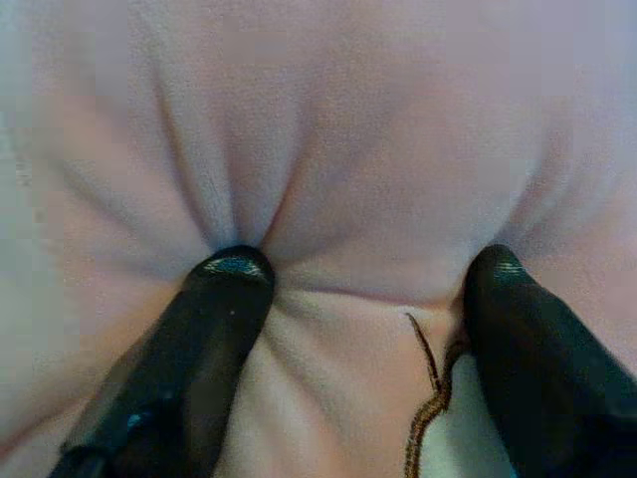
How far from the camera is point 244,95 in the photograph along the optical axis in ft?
0.239

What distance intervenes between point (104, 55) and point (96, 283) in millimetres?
42

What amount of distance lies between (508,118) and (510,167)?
0.010 metres

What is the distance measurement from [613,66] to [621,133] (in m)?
0.015

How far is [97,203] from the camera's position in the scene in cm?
7.6

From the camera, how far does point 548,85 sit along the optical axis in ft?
0.269

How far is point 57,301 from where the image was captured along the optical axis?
78 millimetres

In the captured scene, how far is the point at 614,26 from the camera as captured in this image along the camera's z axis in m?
0.082

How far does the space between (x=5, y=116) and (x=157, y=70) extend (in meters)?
0.028

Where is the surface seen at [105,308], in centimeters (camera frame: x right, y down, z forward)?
(-4.3, 1.3, 8.0)

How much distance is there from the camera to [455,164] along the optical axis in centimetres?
8.0

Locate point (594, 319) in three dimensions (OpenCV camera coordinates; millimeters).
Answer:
(65, 19, 97)

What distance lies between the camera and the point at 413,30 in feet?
0.234

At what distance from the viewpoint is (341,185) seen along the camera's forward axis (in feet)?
0.267

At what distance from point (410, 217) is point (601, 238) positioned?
0.173 ft

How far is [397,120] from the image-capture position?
7.6cm

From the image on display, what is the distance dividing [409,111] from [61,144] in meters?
0.064

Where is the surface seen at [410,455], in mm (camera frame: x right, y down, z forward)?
(17, 42, 79)
